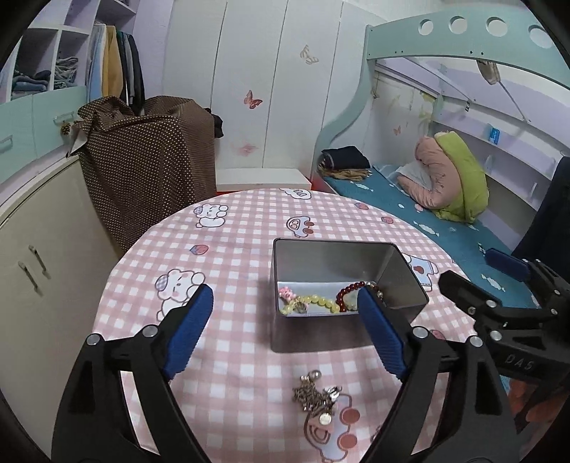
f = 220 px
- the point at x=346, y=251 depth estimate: 0.24 meters
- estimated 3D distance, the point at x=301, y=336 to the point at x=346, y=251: 0.11 meters
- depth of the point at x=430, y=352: 0.06 meters
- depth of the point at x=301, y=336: 0.16 meters
